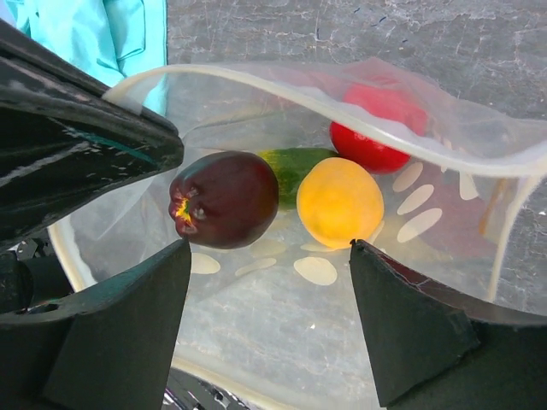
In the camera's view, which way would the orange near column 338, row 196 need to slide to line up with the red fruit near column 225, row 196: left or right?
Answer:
left
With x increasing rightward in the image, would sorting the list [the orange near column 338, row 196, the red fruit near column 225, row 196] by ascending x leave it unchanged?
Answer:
no
